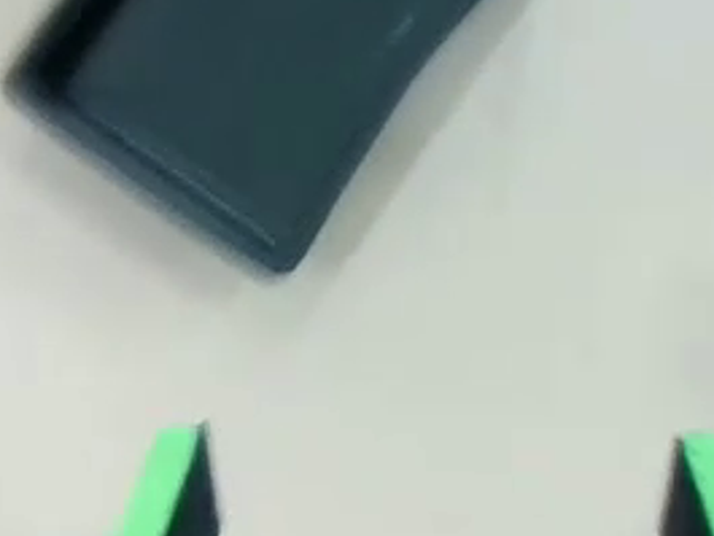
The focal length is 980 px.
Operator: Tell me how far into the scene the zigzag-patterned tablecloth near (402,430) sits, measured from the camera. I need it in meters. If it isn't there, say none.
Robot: none
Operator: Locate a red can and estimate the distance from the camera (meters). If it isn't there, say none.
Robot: none
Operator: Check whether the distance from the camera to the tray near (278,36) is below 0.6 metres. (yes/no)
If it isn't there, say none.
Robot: Yes
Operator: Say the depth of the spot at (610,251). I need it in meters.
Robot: Approximately 0.369 metres
